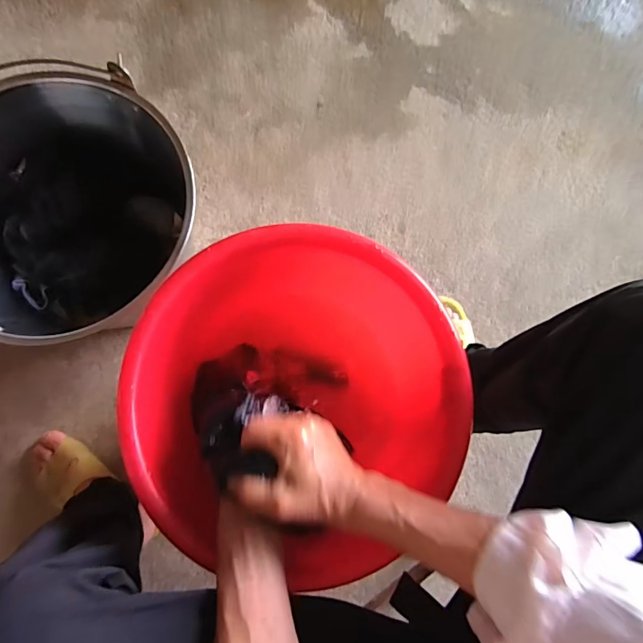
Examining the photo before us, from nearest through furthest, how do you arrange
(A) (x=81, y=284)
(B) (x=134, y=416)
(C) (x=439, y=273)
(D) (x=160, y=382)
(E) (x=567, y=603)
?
1. (E) (x=567, y=603)
2. (B) (x=134, y=416)
3. (D) (x=160, y=382)
4. (A) (x=81, y=284)
5. (C) (x=439, y=273)

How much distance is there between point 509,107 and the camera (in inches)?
35.16

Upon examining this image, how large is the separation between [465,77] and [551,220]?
34.1 centimetres

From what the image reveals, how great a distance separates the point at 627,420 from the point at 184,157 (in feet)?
1.730

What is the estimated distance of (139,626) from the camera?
1.050 feet

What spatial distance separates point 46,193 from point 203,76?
0.422 meters

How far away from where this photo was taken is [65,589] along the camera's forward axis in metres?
0.310

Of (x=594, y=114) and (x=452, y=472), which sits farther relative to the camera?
(x=594, y=114)

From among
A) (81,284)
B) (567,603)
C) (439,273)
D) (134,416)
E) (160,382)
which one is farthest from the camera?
(439,273)

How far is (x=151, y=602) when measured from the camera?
335mm

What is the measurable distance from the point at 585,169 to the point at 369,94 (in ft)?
1.529

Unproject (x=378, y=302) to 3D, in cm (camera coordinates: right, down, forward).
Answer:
(8.4, -2.9, 64.5)

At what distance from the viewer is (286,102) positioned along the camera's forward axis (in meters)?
0.864

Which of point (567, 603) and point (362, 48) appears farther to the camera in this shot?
point (362, 48)

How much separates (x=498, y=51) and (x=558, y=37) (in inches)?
5.42

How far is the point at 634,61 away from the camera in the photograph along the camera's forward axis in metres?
0.922

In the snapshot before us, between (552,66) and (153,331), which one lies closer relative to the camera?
(153,331)

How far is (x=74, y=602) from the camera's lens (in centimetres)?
30.7

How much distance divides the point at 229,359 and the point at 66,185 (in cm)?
32.3

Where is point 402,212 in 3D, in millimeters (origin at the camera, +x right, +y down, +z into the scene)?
(158, -213, 854)

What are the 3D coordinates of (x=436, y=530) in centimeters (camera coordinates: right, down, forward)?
(9.1, 16.5, 34.7)

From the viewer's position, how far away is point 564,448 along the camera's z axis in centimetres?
38.9

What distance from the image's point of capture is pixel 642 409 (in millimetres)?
333
